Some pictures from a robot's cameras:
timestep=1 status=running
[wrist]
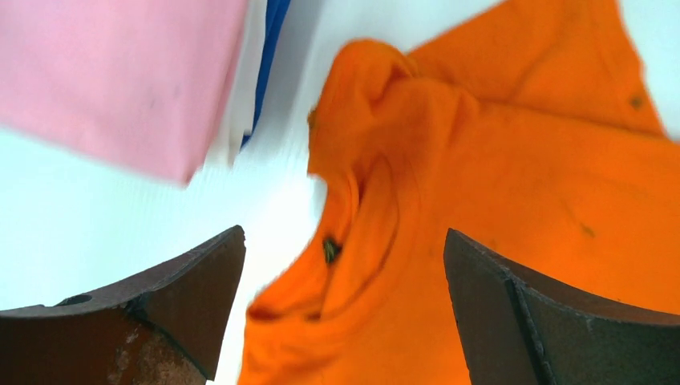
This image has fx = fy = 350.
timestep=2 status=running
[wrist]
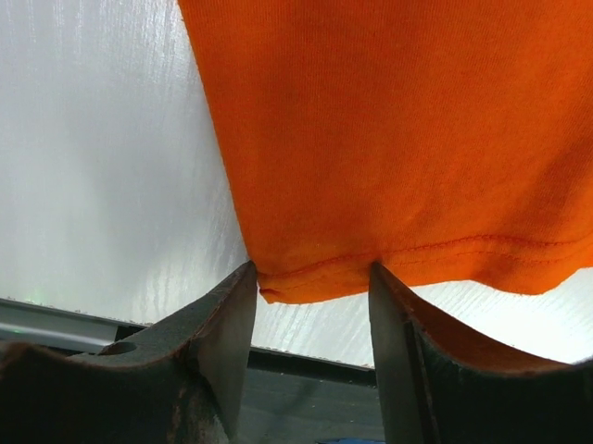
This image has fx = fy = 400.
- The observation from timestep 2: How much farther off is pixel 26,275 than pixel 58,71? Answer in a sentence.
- Subtracting the depth of pixel 58,71 from that of pixel 26,275 gives 48 mm.
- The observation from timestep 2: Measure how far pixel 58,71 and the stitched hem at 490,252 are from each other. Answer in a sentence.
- Going straight from pixel 58,71 to the stitched hem at 490,252 covers 143 mm.
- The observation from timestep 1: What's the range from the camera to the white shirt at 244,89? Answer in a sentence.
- The white shirt at 244,89 lies at roughly 174 mm from the camera.
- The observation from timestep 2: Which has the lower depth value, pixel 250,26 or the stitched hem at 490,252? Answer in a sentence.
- Looking at pixel 250,26 and the stitched hem at 490,252, what sits nearer the lens is pixel 250,26.
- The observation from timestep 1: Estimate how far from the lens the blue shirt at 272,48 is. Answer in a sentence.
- The distance from the camera to the blue shirt at 272,48 is 227 mm.
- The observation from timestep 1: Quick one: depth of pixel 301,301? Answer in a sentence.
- Seen from the camera, pixel 301,301 lies at a depth of 260 mm.
